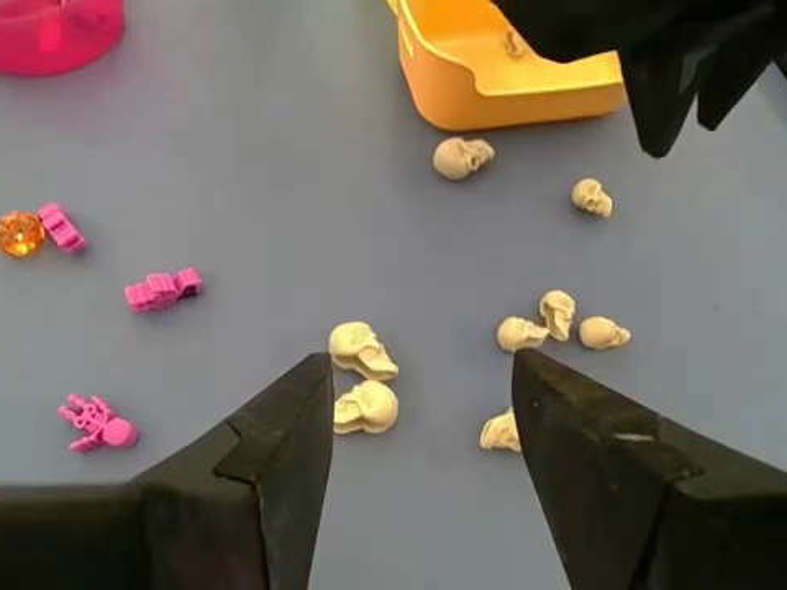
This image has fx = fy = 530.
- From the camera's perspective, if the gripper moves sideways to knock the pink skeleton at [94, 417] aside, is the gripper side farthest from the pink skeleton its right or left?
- Right
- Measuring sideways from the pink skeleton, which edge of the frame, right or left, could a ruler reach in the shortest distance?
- Left
